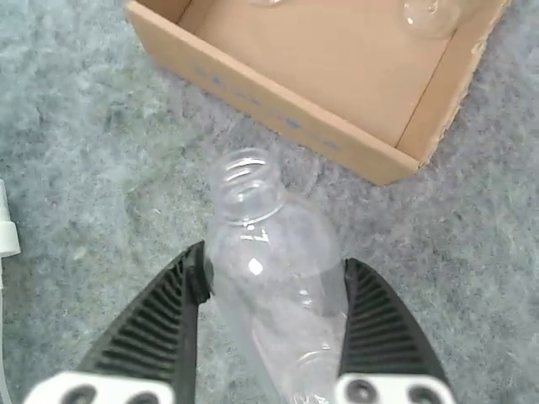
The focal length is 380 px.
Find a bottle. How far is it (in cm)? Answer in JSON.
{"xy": [274, 265], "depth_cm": 12.2}
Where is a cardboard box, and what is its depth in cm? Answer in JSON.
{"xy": [335, 76], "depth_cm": 23.9}
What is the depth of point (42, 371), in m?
0.202
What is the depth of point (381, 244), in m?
0.225
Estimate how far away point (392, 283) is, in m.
0.222
